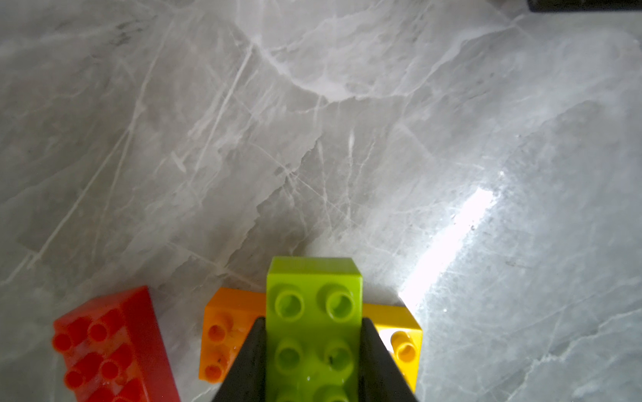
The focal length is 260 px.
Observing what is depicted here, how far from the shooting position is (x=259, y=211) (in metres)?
0.13

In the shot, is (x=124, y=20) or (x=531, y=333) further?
(x=531, y=333)

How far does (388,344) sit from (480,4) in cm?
15.3

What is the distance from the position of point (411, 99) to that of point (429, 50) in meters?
0.02

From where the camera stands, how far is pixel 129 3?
0.380ft

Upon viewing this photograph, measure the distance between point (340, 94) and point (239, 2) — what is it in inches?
2.48

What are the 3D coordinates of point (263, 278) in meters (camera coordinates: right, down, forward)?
(-0.029, 0.036, 0.133)

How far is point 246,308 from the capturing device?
0.381ft

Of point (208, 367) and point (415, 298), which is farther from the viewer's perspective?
point (415, 298)

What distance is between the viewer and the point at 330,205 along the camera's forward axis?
13.0 cm

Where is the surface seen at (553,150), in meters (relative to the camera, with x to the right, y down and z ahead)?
(0.114, -0.024, 0.130)

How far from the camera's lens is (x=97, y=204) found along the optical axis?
126 millimetres

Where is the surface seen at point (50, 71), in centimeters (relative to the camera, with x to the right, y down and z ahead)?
(-13.2, -5.9, 11.8)

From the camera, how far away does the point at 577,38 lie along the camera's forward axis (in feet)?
0.41

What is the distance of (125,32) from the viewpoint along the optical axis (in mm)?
117

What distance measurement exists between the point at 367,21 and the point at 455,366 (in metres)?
0.17

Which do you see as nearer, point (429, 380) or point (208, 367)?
point (208, 367)

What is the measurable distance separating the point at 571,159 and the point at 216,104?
0.578 ft

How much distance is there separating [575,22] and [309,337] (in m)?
0.18

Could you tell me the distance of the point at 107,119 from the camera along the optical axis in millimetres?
121

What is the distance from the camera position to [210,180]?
0.414ft
